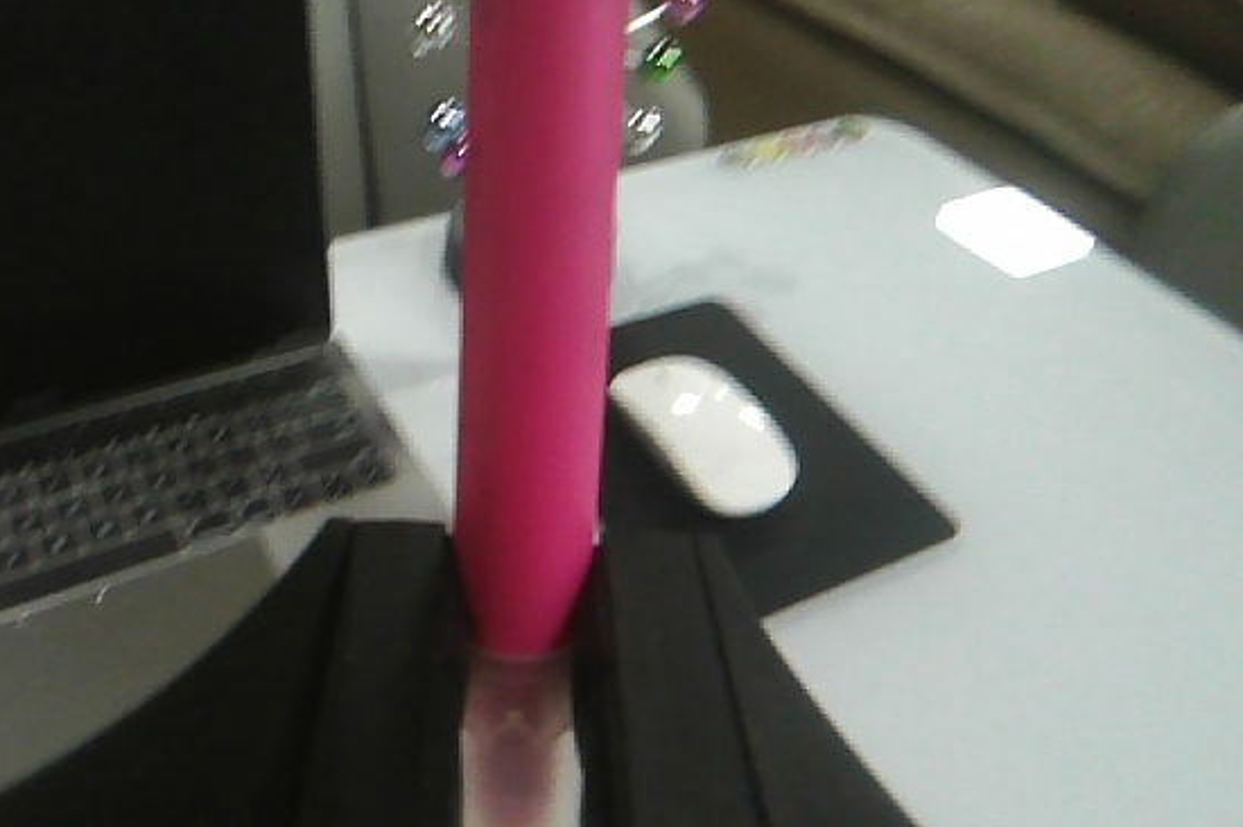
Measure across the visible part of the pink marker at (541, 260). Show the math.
Real size ≈ 1.3 cm
Edges: (465, 258), (612, 263)
Size in the image = √((612 - 465)² + (263 - 258)²) = 147 px
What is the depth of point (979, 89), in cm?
125.2
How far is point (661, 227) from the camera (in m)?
0.748
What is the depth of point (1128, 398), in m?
0.637
